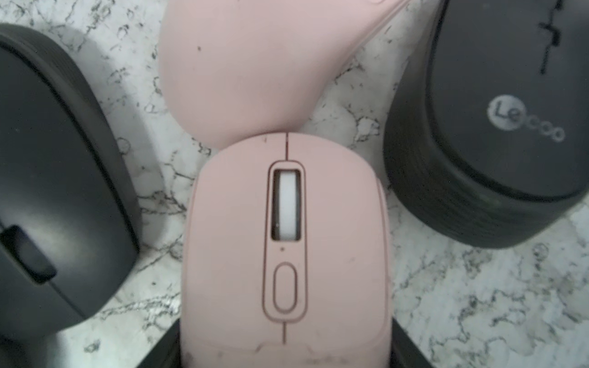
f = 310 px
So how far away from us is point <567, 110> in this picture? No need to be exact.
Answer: 8 cm
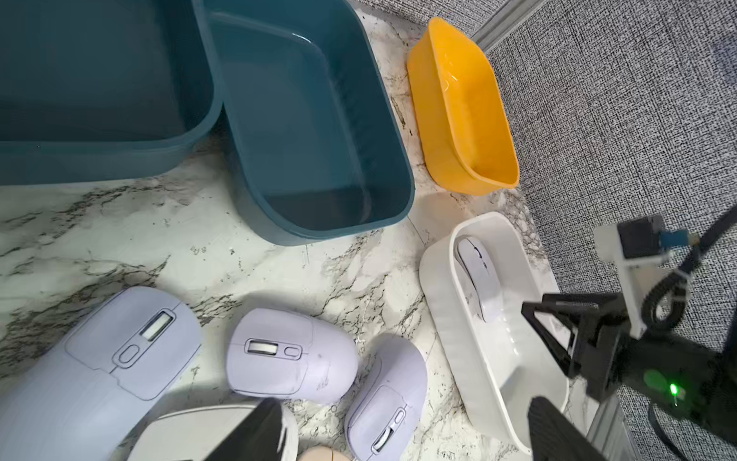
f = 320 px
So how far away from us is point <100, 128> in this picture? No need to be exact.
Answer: 23 cm
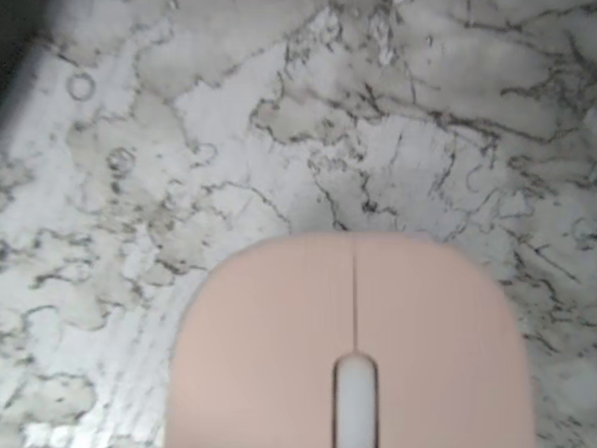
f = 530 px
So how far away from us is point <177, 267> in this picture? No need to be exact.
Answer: 11 cm
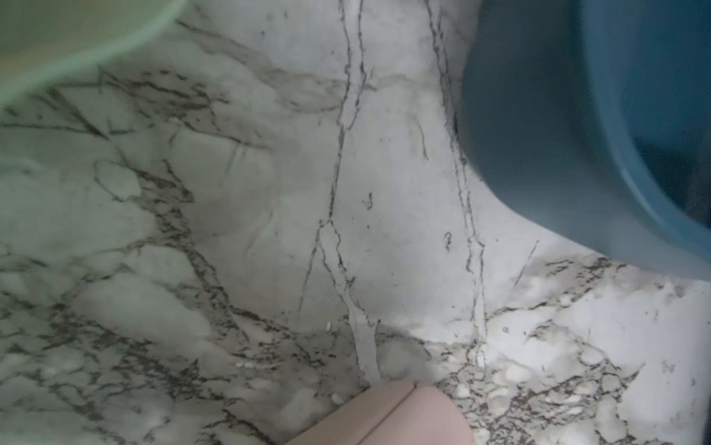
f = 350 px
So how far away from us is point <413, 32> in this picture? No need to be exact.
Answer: 13 cm
